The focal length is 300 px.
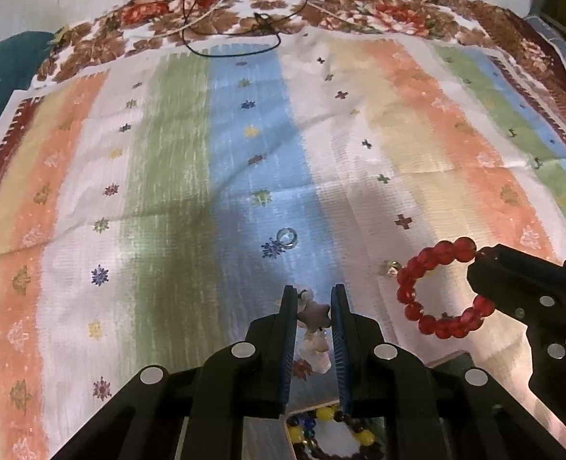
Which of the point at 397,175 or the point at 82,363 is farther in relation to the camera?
the point at 397,175

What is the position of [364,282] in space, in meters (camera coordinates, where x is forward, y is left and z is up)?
(0.269, -0.076, -0.050)

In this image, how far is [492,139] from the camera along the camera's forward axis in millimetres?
389

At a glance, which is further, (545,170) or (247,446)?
(545,170)

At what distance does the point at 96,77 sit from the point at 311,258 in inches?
22.48

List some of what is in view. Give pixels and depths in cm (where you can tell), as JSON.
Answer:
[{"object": "red bracelet", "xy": [433, 291]}, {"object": "small ring", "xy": [287, 237]}, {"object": "striped cloth", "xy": [172, 175], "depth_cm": 33.6}]

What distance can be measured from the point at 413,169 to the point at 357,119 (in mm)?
109

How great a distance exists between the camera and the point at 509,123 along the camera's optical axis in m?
0.423

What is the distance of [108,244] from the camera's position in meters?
0.285

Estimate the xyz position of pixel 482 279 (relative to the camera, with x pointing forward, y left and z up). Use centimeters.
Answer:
(11.7, -9.4, -2.5)

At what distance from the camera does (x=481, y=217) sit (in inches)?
12.06

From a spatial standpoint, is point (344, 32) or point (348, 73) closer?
point (348, 73)

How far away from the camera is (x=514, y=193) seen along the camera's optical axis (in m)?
0.330

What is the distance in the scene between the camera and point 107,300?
25.4 cm

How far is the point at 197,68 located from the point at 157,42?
0.194 m

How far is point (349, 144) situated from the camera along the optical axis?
0.356 metres

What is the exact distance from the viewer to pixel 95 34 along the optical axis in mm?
540

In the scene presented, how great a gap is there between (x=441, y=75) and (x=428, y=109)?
0.165 meters
